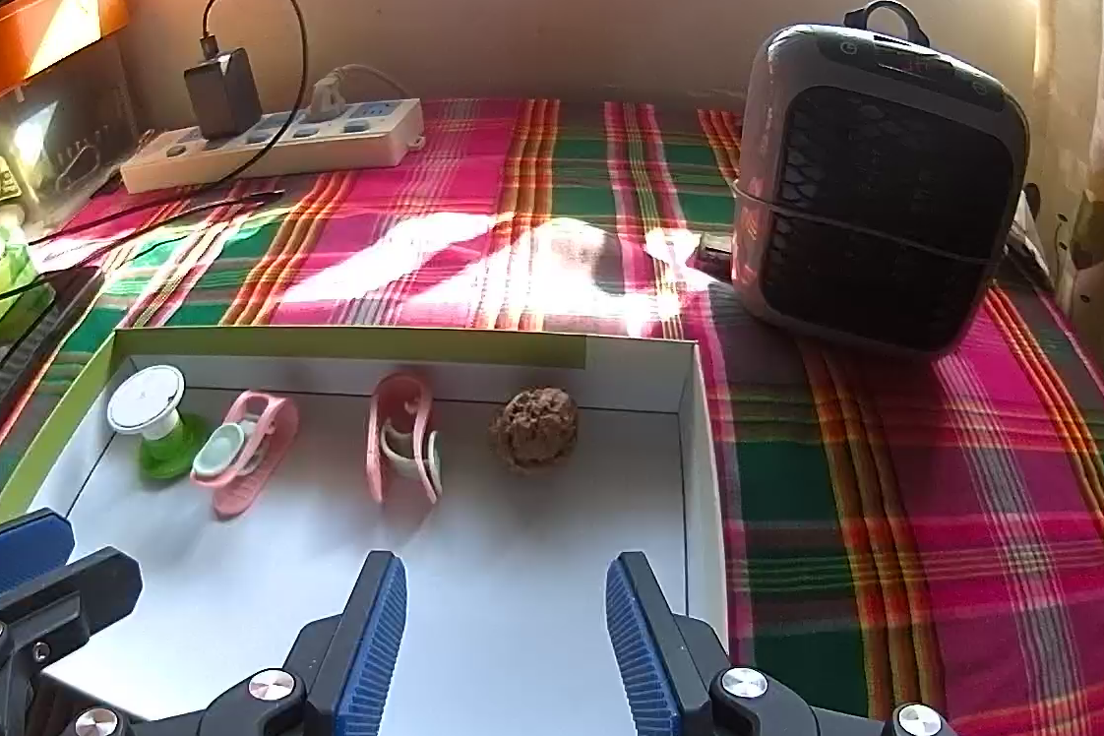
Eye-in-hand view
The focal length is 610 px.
Euclidean the pale disc located at column 221, row 449–the small heater located at column 881, row 180:
25.0 centimeters.
range to the brown walnut:
18.3 centimeters.
farther from lens, the shallow white box or the pale disc:
The pale disc.
the small heater camera distance:
17.4 centimeters.
real distance the brown walnut located at column 535, row 426 to the shallow white box located at column 505, row 641:
6.4 centimeters.
